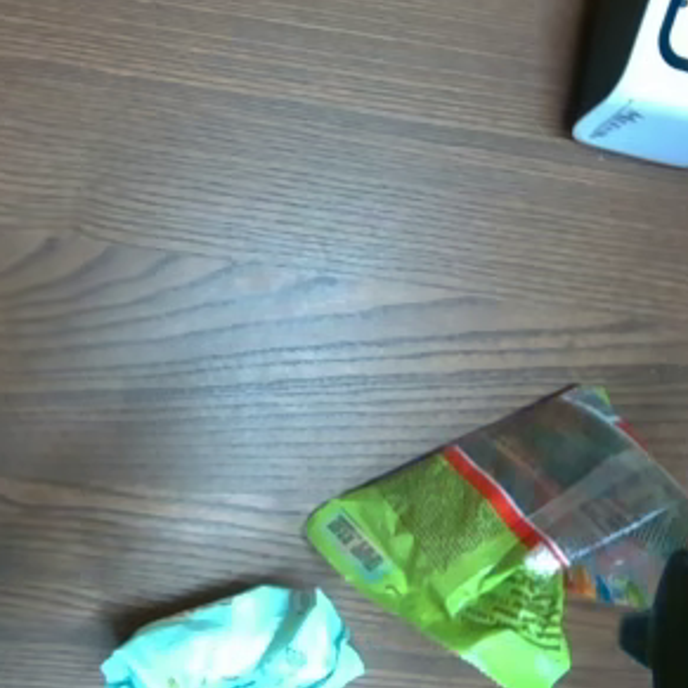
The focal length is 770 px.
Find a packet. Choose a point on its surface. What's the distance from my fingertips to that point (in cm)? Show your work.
Where the fingertips would meet: pixel (228, 594), depth ≈ 9.5 cm
Packet: pixel (533, 516), depth ≈ 38.2 cm
Ahead = object depth - fingertip depth = 38.2 - 9.5 = 28.7 cm
Right of the fingertips ≈ 14.9 cm
Down from the fingertips ≈ 6.3 cm
Straight-line distance = √(ahead² + right² + down²) = √(28.7² + 14.9² + 6.3²) = 32.9 cm
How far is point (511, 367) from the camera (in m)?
0.421
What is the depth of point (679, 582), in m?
0.086
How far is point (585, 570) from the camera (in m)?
0.389
